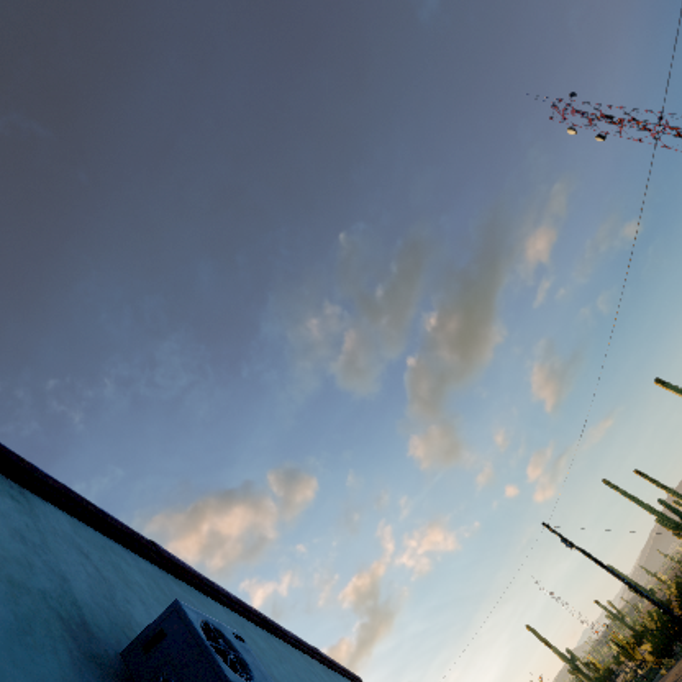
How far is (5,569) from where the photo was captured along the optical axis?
228 centimetres

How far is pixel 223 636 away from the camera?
2.74 metres

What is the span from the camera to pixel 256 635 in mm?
5665

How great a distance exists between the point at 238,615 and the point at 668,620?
3049cm

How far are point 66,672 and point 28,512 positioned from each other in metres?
1.34

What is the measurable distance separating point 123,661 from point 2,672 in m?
0.82

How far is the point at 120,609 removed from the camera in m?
3.01

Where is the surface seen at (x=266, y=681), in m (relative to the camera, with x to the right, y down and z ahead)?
(-0.43, 1.93, 2.71)

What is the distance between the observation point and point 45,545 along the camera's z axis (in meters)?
2.86

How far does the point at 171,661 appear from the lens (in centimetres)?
233

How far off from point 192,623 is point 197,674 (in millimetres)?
241

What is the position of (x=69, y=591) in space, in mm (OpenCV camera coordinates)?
(-1485, 1371, 2643)

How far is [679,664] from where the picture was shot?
21624 millimetres

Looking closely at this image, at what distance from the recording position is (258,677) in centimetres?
262

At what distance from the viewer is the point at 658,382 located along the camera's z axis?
34.3 m

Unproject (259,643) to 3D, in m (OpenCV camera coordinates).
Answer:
(-0.93, 3.43, 5.47)

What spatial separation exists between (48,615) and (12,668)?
1.76ft

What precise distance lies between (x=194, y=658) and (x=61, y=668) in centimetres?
59
